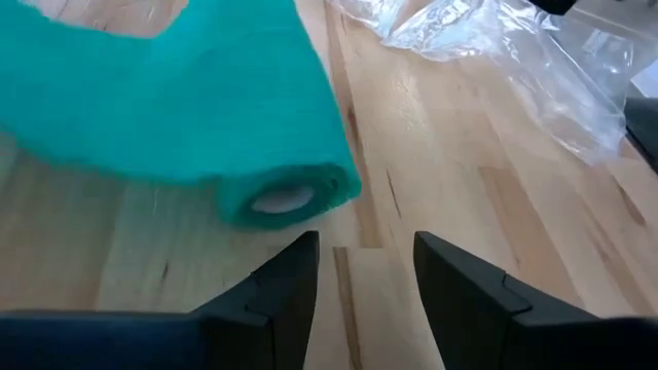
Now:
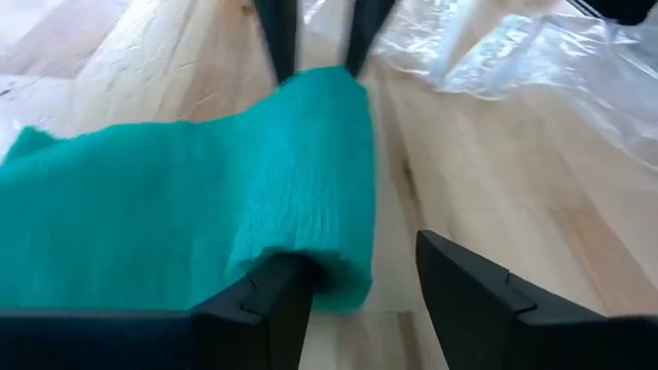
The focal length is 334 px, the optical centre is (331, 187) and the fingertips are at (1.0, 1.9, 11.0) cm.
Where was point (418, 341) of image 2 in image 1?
[351, 277]
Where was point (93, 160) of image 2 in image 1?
out of view
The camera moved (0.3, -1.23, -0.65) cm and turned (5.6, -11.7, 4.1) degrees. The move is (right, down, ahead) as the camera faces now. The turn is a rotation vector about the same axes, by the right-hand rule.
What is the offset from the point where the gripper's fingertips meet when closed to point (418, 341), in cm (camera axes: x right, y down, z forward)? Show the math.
In image 1: (351, 277)
Lens distortion: small
Without the rotation = (351, 277) rotated by (-5.6, 11.7, -4.1) degrees = (431, 313)
Parallax in y = 313 - 341 = -28 px
Pixels from centre = 313 - 187 = 126 px
Depth = (focal length * move down - pixels from centre * move ahead) / parallax = (334 * (-1.23) - 126 * (-0.65)) / (-28) = (-410.82 - (-81.9)) / (-28) = -328.92 / (-28) = 11.7 cm
Right of the camera = (x - centre x) * depth / focal length = (418 - 331) * 11.7 / 334 = 3.0 cm
Down from the camera = (y - centre y) * depth / focal length = (341 - 187) * 11.7 / 334 = 5.4 cm
From the fingertips = (right, down, depth) - fingertips = (3.0, 5.4, 11.7) - (1.0, 1.9, 11.0) = (2.0, 3.5, 0.7) cm
Between the fingers? no
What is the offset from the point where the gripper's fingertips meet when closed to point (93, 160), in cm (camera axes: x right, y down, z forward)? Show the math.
In image 1: out of view, so can't triangulate
Depth by eye: about 13.4 cm
Right of the camera: about -9.7 cm
Down from the camera: about -1.1 cm
From the fingertips = (right, down, depth) - fingertips = (-9.7, -1.1, 13.4) - (1.0, 1.9, 11.0) = (-10.7, -3.0, 2.4) cm
Between the fingers? no
